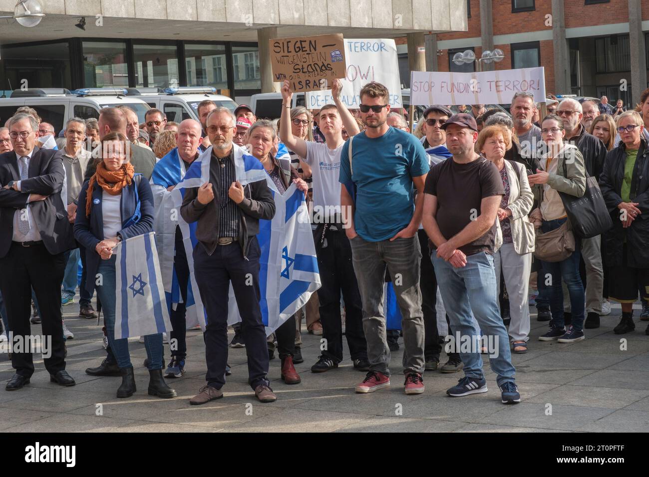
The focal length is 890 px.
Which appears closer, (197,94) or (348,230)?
(348,230)

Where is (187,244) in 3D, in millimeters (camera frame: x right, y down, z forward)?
(-1092, 50, 7090)

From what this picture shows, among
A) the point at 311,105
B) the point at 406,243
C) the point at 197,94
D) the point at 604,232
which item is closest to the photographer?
the point at 406,243

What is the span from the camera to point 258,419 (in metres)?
6.11

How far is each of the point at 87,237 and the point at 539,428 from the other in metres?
3.70

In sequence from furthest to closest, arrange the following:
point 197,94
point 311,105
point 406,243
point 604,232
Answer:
1. point 197,94
2. point 311,105
3. point 604,232
4. point 406,243

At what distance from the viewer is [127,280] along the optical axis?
6945mm

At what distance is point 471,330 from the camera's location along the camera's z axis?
21.5 feet

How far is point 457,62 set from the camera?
31047 millimetres

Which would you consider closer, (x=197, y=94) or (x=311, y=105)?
(x=311, y=105)

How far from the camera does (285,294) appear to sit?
734 centimetres

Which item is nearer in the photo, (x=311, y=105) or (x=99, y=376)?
(x=99, y=376)

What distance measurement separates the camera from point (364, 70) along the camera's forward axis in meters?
11.2

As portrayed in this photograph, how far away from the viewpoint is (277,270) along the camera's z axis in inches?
288

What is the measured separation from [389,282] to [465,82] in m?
5.75

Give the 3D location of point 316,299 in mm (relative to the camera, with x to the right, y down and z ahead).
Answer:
(-84, 621, 9109)

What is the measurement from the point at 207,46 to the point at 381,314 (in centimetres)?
2422

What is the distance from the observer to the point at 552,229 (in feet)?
27.7

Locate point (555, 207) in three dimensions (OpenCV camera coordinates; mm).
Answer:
(2193, -296, 8430)

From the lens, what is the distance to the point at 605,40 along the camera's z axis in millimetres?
40219

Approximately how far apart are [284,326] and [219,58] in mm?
23854

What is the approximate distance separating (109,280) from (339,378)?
2.00 metres

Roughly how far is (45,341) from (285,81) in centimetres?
312
